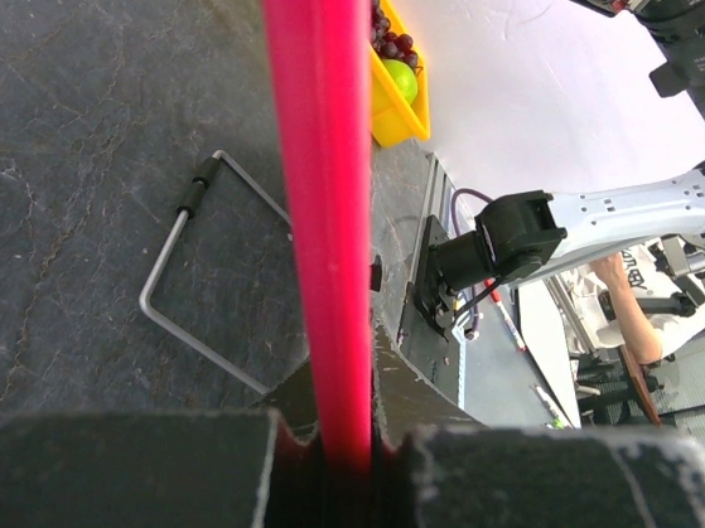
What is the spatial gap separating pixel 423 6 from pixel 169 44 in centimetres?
51.4

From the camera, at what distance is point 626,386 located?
12.523ft

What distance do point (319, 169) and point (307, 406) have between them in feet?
0.178

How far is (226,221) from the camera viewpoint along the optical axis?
319 mm

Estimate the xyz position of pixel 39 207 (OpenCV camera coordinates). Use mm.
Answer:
(-137, -25, 217)

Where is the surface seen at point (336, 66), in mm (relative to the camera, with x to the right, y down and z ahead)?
(-1, -15, 37)

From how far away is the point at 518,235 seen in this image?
0.520 metres

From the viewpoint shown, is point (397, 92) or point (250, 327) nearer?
point (250, 327)

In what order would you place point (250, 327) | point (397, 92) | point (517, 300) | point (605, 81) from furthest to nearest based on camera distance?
point (517, 300), point (605, 81), point (397, 92), point (250, 327)

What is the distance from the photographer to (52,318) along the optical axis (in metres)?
0.203

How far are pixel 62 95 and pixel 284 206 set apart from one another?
0.170 meters

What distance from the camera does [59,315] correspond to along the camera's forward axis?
0.678ft

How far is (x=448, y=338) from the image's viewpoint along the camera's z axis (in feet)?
1.836

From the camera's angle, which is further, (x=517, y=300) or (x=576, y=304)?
(x=576, y=304)

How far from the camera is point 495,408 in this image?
2.030 ft

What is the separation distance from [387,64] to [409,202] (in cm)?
17.4

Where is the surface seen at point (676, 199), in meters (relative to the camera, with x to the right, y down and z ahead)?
(0.356, -0.071, 0.532)

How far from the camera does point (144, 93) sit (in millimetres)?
299

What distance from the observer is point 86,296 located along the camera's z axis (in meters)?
0.220

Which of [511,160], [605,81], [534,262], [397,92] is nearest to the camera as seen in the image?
[534,262]

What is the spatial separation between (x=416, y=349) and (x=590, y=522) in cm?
46.5

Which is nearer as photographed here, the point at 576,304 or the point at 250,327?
the point at 250,327

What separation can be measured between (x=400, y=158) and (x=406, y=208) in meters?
0.097
